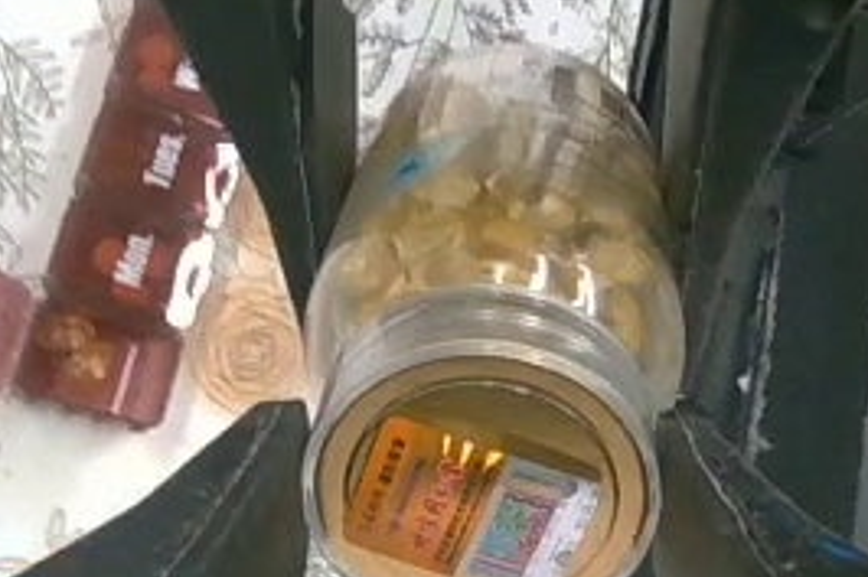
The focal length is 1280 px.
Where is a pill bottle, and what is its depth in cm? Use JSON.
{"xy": [494, 304], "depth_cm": 14.0}
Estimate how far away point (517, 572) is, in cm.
14.3
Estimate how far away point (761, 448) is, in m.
0.46
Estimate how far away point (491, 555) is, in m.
0.14
